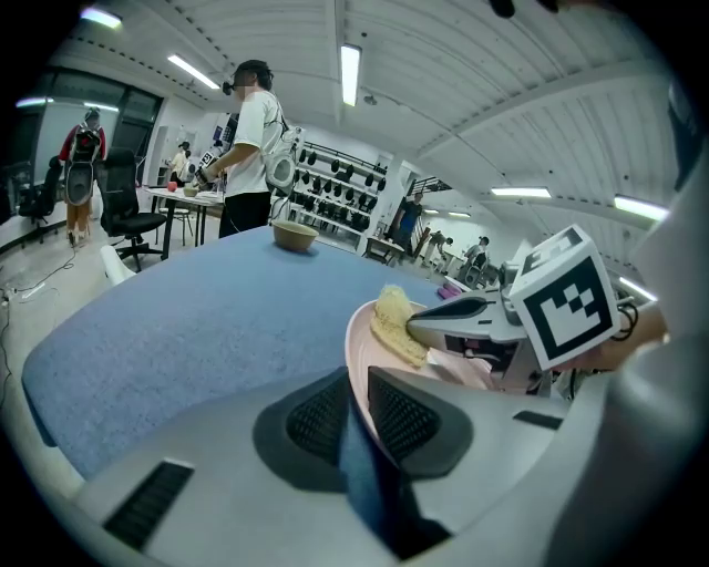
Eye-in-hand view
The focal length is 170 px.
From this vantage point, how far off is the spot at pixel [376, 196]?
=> About 2.98 m
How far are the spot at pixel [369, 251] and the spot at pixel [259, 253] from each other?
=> About 2.76 m
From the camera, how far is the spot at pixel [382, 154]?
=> About 3.53 m
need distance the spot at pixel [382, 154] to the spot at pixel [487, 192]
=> About 2.67 m
